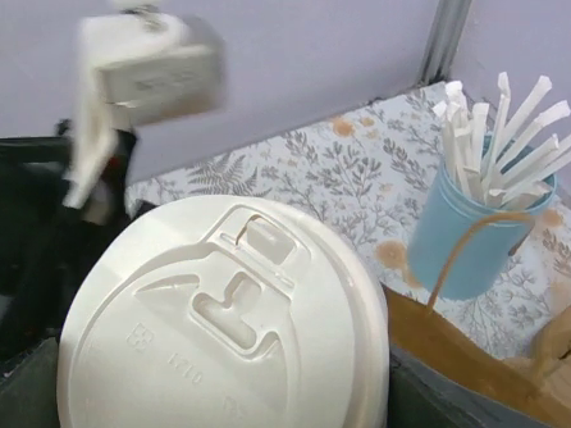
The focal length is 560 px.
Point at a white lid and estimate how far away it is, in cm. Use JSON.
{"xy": [225, 360], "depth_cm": 12.4}
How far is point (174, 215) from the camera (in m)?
0.138
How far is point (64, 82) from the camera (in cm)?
65.3
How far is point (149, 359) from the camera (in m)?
0.128
